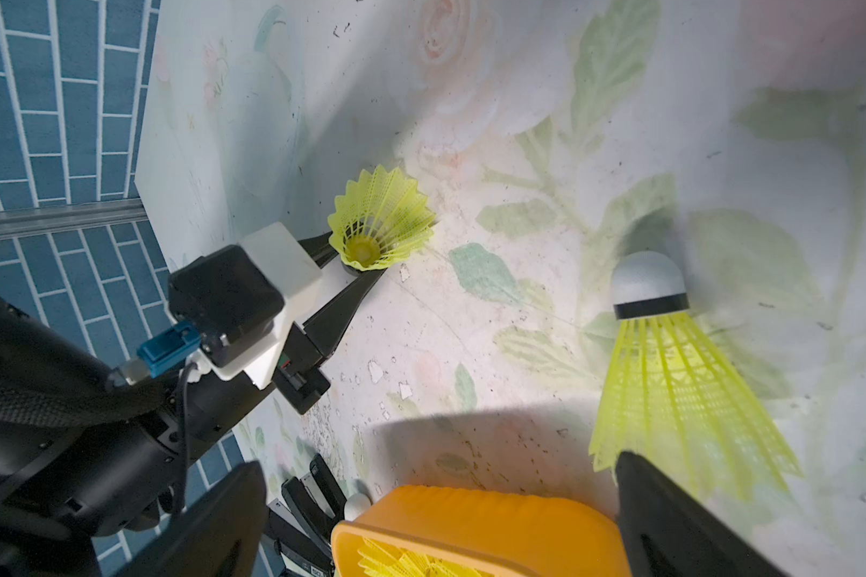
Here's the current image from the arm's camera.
the neon yellow-green plastic shuttlecock at (383, 218) fingertip range: 148 millimetres
